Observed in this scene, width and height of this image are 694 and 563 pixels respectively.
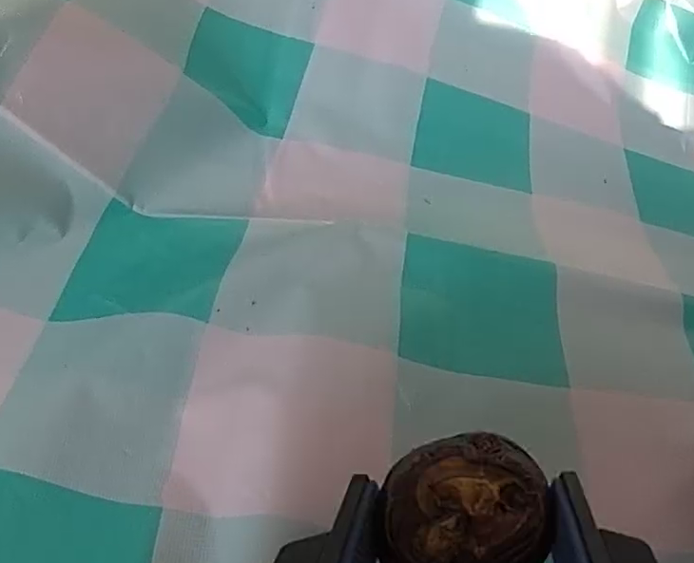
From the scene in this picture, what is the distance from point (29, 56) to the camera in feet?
0.540

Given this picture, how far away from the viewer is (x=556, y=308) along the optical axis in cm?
20.0

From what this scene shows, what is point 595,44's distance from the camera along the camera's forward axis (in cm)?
29.6

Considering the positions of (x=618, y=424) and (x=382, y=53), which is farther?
(x=382, y=53)

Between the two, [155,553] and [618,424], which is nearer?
[155,553]

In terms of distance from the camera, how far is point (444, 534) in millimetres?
98

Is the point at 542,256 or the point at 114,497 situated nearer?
the point at 114,497

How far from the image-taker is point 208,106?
22.9 centimetres

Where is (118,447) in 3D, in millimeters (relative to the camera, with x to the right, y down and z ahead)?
(-60, 40, 139)

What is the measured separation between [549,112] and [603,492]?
0.682 feet

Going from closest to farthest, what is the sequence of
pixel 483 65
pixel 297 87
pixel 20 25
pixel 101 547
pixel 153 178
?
pixel 101 547
pixel 20 25
pixel 153 178
pixel 297 87
pixel 483 65

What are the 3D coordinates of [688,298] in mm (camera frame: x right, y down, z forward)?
(141, 5, 215)

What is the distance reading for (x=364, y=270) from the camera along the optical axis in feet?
0.653

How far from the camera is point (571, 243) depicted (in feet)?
0.755

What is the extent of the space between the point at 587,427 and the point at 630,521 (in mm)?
33

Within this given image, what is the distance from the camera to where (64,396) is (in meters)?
0.148

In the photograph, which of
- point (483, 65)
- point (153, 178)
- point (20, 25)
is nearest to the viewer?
point (20, 25)

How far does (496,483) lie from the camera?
0.335 feet

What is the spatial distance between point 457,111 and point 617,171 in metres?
0.088

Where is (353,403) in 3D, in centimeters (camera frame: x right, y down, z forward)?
(0.1, 3.3, 15.8)

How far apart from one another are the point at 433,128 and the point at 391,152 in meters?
0.026

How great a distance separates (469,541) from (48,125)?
17.6cm
